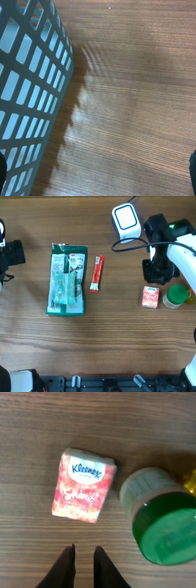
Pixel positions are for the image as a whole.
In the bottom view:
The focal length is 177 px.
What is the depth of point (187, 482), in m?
0.193
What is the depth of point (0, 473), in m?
0.200
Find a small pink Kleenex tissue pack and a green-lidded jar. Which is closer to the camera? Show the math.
Small pink Kleenex tissue pack: pixel (85, 486), depth: about 18.1 cm
Green-lidded jar: pixel (173, 527), depth: about 13.9 cm
Comparison: 13.9 < 18.1
Closer: green-lidded jar
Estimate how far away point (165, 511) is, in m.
0.137
